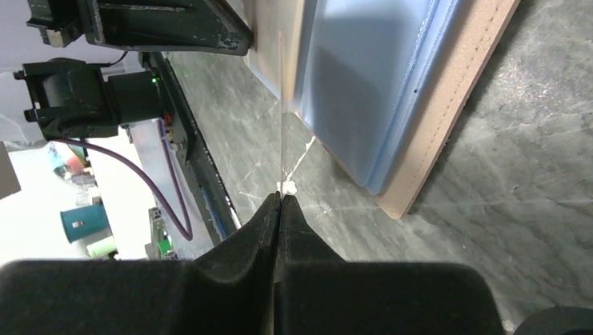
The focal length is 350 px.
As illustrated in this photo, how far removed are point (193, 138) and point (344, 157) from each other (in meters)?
0.285

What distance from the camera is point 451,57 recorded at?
109 millimetres

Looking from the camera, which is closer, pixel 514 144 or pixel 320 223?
pixel 514 144

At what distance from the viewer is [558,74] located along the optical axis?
9.2 cm

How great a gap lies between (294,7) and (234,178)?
205 millimetres

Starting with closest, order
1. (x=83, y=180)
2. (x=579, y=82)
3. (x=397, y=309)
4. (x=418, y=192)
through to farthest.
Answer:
(x=397, y=309) → (x=579, y=82) → (x=418, y=192) → (x=83, y=180)

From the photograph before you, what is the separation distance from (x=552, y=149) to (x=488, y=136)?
19mm

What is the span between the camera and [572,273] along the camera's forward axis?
0.103 m

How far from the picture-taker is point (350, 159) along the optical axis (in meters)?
0.165

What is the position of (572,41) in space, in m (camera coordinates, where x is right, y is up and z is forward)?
(0.071, 0.032, 0.088)

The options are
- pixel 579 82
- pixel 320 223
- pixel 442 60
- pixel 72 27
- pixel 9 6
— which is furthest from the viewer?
pixel 9 6

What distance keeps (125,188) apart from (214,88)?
2.278 metres

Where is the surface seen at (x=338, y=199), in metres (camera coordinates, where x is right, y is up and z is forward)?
(0.023, -0.018, 0.197)

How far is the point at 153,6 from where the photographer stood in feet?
0.592

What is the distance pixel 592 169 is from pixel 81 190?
3113 millimetres

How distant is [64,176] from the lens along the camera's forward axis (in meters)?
2.842

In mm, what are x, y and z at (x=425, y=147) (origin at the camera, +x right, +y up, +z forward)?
(48, 7, 129)

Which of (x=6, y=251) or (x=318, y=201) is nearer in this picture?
(x=318, y=201)

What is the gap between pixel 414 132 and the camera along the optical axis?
0.130m

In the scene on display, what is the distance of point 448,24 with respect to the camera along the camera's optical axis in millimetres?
103

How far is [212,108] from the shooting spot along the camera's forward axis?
0.337 meters

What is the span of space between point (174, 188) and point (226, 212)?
208 millimetres

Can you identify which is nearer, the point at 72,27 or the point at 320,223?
the point at 72,27
